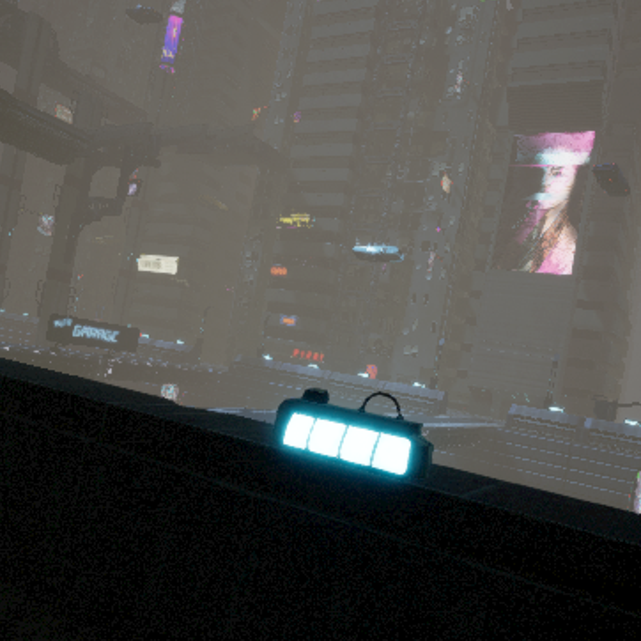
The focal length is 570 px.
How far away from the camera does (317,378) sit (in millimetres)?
54999

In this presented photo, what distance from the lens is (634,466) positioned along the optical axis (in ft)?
124

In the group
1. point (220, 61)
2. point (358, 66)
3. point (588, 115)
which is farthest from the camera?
point (220, 61)

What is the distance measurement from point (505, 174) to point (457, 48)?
57.9 ft

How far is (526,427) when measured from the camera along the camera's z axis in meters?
43.3

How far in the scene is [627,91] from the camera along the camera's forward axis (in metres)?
56.0

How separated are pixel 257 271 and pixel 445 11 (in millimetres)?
39345

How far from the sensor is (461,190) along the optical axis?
62896 mm

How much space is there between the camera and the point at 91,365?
175ft

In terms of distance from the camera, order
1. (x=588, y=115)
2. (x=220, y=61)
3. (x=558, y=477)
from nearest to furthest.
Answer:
(x=558, y=477)
(x=588, y=115)
(x=220, y=61)

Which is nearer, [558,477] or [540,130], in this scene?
[558,477]

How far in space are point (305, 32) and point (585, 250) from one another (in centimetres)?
4744

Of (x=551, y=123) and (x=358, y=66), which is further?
(x=358, y=66)

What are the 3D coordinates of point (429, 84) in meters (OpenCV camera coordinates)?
(13.36, -28.30, 69.58)

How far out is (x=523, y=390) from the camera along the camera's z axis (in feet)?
177

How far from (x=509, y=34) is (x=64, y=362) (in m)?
59.0

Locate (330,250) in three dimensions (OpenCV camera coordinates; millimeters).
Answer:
(1386, -8055, 67769)

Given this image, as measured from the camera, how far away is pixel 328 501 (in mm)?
4255

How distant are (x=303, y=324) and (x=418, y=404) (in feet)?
76.1

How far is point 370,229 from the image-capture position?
218 feet

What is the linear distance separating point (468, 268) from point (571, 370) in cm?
2150

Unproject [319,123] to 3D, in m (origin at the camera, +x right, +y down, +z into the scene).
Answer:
(0.24, -23.74, 71.57)

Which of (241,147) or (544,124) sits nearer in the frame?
(544,124)
